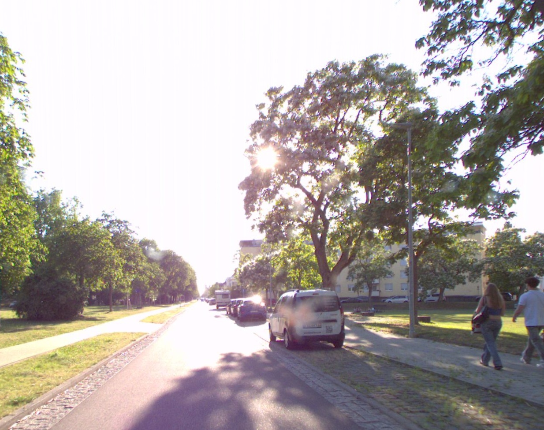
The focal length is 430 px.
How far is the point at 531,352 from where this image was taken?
9095 mm

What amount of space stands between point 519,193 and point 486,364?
8.75m

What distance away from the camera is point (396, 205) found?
18.2 metres

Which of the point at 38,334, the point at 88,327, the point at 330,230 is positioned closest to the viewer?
the point at 38,334

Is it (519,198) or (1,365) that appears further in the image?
(519,198)

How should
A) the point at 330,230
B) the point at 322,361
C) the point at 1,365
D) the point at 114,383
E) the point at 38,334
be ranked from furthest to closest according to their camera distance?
the point at 330,230, the point at 38,334, the point at 322,361, the point at 1,365, the point at 114,383

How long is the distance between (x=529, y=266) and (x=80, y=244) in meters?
57.6

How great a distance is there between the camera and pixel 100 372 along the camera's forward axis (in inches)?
333

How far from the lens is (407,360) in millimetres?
9768

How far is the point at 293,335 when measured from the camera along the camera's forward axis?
488 inches

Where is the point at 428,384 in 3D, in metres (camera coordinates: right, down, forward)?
(2.61, 2.85, 7.47)

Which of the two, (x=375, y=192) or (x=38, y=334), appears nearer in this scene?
(x=38, y=334)

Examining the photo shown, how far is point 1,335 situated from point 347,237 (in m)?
21.0

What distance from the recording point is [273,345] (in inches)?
543

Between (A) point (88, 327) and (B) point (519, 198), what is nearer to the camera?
(B) point (519, 198)

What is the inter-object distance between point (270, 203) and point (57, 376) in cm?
2368

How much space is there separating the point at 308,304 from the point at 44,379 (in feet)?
25.2

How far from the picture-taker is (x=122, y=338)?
15.9m

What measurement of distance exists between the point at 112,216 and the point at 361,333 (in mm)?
28278

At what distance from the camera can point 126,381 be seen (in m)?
7.35

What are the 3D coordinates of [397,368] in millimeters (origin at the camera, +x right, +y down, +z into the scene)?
(2509, 3092, 8887)

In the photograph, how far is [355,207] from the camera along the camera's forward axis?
2781 cm

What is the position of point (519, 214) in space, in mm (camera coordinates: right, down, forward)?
(9166, 175, 18558)
